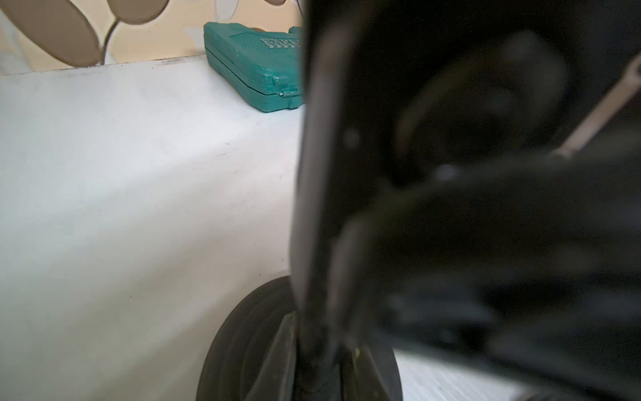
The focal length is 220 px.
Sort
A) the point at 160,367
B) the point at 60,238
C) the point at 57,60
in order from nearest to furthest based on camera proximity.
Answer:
1. the point at 160,367
2. the point at 60,238
3. the point at 57,60

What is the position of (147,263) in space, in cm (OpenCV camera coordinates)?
(-12.0, 4.1, 15.4)

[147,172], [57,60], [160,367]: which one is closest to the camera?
[160,367]

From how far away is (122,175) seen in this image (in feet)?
0.65

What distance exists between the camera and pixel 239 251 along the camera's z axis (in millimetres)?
174

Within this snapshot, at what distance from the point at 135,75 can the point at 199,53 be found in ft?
0.51

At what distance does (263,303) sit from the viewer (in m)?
0.15

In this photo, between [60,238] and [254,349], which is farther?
[60,238]

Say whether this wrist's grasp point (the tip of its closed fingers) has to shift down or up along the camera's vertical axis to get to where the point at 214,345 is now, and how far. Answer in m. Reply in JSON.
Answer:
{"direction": "down", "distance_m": 0.028}

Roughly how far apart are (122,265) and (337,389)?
0.16 meters

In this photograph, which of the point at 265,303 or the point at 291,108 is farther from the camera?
the point at 291,108

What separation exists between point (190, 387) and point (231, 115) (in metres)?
0.27

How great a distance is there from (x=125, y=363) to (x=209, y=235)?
82 millimetres

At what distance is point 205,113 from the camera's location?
28.7cm

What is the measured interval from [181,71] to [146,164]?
214mm

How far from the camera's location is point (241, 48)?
31.1cm

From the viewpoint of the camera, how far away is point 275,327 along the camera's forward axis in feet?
0.46

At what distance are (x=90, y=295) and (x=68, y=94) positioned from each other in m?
0.25

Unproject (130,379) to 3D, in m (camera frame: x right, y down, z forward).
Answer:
(-0.099, 0.087, 0.116)

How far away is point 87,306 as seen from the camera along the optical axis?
0.13 meters

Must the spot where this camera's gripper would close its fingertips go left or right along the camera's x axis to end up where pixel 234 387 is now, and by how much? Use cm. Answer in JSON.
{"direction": "left", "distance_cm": 4.6}

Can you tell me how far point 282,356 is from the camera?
69 millimetres

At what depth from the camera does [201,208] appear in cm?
19.3

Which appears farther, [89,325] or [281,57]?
[281,57]

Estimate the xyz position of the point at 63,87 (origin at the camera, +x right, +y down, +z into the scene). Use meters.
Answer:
(-0.302, -0.125, 0.262)

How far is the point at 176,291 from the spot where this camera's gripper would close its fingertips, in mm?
108

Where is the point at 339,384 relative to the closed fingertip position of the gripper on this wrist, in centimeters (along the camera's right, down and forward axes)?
(0.6, 0.6, -2.2)
